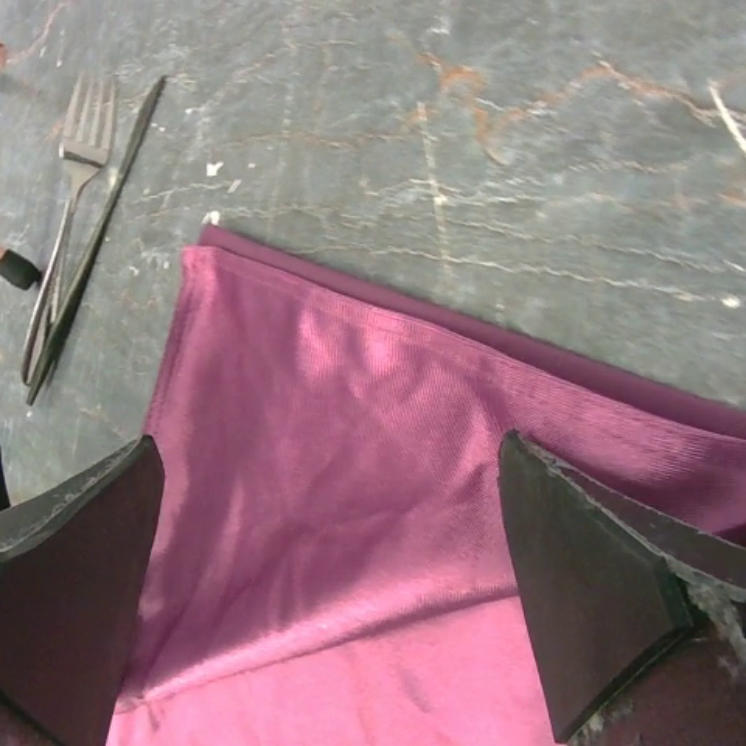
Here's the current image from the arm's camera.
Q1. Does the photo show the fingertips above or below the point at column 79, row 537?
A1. above

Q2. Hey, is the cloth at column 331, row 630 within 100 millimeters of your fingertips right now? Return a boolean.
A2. true

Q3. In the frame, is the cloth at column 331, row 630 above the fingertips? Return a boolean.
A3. false

